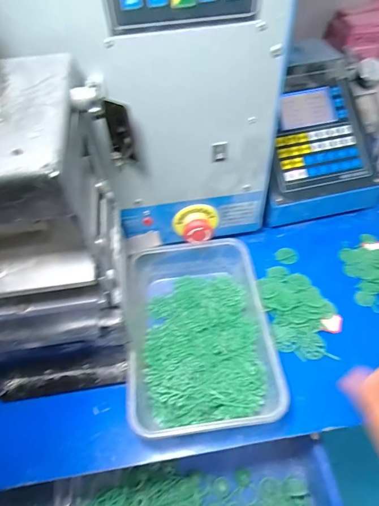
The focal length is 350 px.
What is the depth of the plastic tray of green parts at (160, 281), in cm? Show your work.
Edge pixels: (206, 241), (206, 432)
True size: about 21.3 cm
Apparent size = 432 - 241 = 191 px
Distance from the camera = focal length * true size / apparent size = 350 * 21.3 / 191 = 39.0 cm
